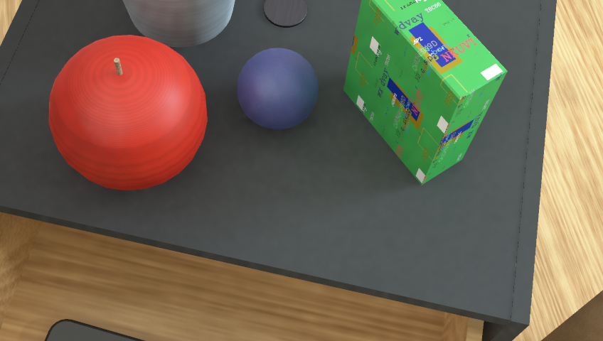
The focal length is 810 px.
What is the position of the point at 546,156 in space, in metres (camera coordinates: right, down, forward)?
(0.208, -0.012, 0.688)

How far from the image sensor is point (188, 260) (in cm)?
50.5

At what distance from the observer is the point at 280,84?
40.3 centimetres

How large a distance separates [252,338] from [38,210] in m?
0.152

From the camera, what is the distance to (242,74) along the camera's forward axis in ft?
1.359

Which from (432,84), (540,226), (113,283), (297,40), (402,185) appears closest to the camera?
(432,84)

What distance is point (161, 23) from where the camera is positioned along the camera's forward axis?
434mm

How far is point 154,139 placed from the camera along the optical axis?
1.203 ft

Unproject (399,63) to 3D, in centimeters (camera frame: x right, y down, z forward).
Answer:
(4.6, -5.0, 38.2)

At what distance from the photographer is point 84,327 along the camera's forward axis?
474 mm

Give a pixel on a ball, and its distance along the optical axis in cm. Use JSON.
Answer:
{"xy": [277, 89], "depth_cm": 40.3}

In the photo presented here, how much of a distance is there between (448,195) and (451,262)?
38mm

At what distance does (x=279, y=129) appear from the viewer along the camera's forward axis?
42.6 centimetres

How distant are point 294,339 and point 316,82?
0.534ft

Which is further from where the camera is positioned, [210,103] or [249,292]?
[249,292]

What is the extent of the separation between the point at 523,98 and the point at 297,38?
0.132m

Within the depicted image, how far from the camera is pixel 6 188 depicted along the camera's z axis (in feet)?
1.352
